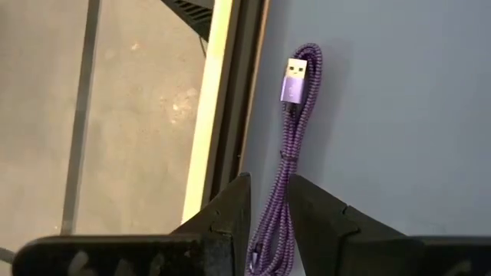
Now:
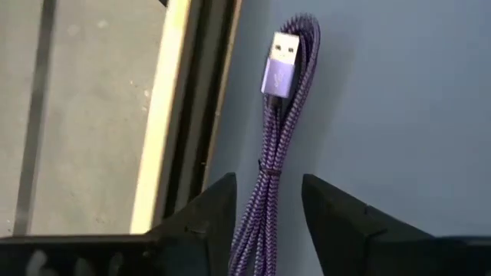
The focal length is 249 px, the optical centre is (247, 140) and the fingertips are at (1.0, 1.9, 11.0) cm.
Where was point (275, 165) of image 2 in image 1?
[293, 153]
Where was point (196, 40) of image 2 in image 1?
[231, 67]
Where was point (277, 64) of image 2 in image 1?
[291, 80]
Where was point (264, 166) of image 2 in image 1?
[284, 155]
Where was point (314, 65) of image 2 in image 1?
[319, 80]
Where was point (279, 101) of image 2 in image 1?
[294, 106]
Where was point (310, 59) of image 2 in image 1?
[315, 75]
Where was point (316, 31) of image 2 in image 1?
[319, 56]
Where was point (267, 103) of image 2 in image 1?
[285, 108]
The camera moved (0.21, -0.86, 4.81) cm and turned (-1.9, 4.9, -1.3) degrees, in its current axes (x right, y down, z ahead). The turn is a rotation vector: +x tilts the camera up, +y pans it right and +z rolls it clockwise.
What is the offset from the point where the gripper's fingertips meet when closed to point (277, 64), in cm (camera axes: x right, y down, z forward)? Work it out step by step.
Match in image 1: (291, 80)
Lens distortion: small
With the camera's turn undone = (291, 80) rotated by (1.9, -4.9, 1.3) degrees = (271, 73)
Parallax in y = 73 - 64 = 9 px, too small to triangulate
Depth by eye ≈ 13.3 cm
Right of the camera = (x - centre x) * depth / focal length = (277 - 247) * 13.3 / 249 = 1.6 cm
Down from the camera = (y - centre y) * depth / focal length = (64 - 140) * 13.3 / 249 = -4.1 cm
From the fingertips = (right, down, depth) - fingertips = (1.6, -4.1, 13.3) - (1.0, 1.9, 11.0) = (0.6, -6.0, 2.3) cm
If I closed now, would that point be between the fingertips? no
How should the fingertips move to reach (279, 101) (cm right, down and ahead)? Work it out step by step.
Match in image 1: (294, 106)
Lens distortion: small
With the camera's turn undone = (294, 106) rotated by (1.9, -4.9, 1.3) degrees = (273, 99)
Parallax in x = 273 - 279 = -6 px, too small to triangulate
Depth by eye ≈ 13.8 cm
Right of the camera = (x - centre x) * depth / focal length = (279 - 247) * 13.8 / 249 = 1.8 cm
Down from the camera = (y - centre y) * depth / focal length = (101 - 140) * 13.8 / 249 = -2.2 cm
From the fingertips = (right, down, depth) - fingertips = (1.8, -2.2, 13.8) - (1.0, 1.9, 11.0) = (0.8, -4.1, 2.8) cm
If I closed now, would that point be between the fingertips? no
